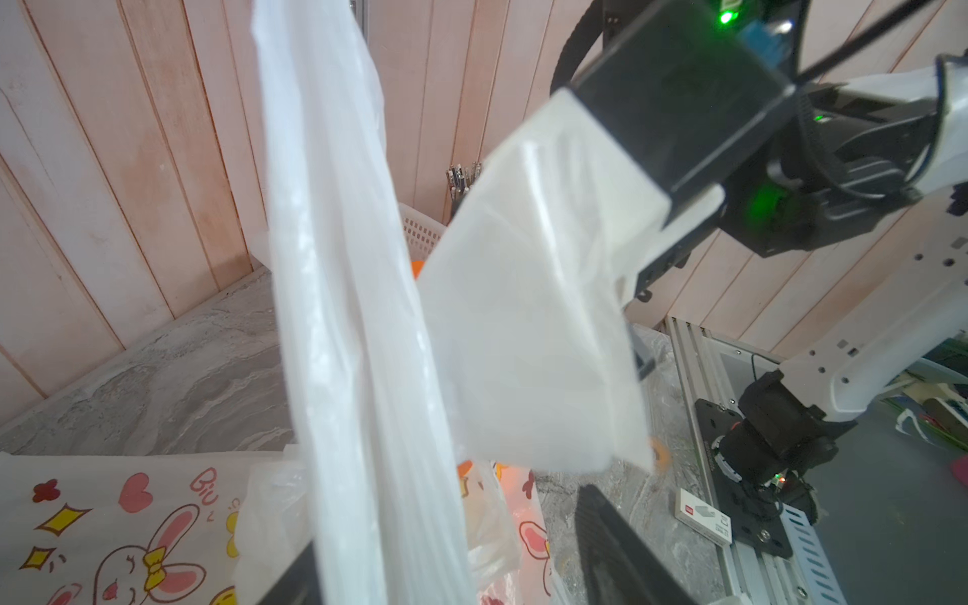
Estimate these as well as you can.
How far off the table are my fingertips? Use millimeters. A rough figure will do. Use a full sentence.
To bring its tips level with the table, the hand must descend 268 mm.
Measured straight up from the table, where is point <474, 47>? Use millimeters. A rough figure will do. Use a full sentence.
Relative to the table, the height of point <474, 47> is 328 mm.
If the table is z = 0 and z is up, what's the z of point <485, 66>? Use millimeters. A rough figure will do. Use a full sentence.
Relative to the table, the height of point <485, 66> is 308 mm.
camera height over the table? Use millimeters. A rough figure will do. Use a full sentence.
The camera is 365 mm above the table.
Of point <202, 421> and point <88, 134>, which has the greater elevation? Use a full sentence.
Of point <202, 421> and point <88, 134>, point <88, 134> is higher.
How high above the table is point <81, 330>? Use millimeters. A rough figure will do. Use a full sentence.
Measured up from the table, point <81, 330> is at 31 mm.
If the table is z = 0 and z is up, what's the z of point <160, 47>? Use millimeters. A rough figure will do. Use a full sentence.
Relative to the table, the height of point <160, 47> is 273 mm.
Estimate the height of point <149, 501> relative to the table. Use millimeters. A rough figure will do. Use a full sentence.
Point <149, 501> is 0 mm above the table.
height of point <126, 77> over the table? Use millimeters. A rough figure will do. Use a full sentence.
Relative to the table, the height of point <126, 77> is 248 mm.
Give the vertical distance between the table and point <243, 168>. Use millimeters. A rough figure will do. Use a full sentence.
Point <243, 168> is 137 mm above the table.
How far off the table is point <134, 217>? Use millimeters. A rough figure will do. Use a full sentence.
Relative to the table, the height of point <134, 217> is 121 mm.
